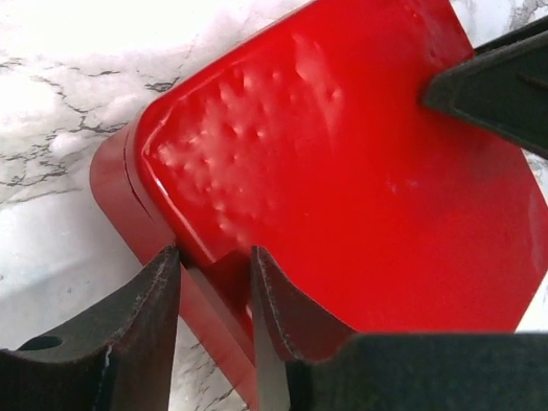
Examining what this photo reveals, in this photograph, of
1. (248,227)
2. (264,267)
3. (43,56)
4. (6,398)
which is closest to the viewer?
(6,398)

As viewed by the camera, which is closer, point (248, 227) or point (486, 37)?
point (248, 227)

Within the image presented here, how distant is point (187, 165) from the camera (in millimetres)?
141

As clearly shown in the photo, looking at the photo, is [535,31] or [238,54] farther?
[535,31]

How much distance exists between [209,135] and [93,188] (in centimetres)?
6.9

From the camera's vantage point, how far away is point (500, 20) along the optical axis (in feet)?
1.252

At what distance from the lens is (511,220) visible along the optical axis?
0.794ft

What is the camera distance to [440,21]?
22.0 cm

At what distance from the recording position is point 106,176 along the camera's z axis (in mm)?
169

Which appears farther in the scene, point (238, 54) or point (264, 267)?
point (238, 54)

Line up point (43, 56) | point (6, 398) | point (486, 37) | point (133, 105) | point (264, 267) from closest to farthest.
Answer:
point (6, 398)
point (264, 267)
point (43, 56)
point (133, 105)
point (486, 37)

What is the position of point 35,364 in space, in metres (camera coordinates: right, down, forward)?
(-0.022, 0.015, 0.040)

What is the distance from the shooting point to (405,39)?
0.671ft

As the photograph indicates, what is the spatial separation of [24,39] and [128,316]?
147 mm

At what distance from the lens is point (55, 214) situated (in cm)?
17.9

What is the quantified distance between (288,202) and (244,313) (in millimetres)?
41

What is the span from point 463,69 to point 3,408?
19.0cm

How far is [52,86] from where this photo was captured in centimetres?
18.1

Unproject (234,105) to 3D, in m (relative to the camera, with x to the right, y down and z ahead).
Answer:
(-0.013, -0.034, 0.152)

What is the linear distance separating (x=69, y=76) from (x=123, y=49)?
0.094 ft

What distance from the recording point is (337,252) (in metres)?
0.173

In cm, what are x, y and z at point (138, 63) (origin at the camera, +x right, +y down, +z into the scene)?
(-6.3, -6.6, 20.3)

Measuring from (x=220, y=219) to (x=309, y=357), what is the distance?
83 mm
